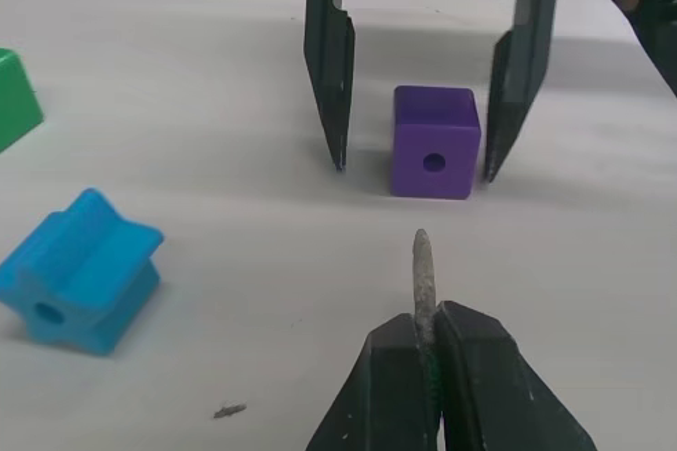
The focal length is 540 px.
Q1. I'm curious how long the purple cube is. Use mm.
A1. 38

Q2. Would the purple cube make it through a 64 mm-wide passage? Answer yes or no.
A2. Yes.

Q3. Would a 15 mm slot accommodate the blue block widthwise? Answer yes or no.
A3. No.

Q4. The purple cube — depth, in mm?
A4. 172

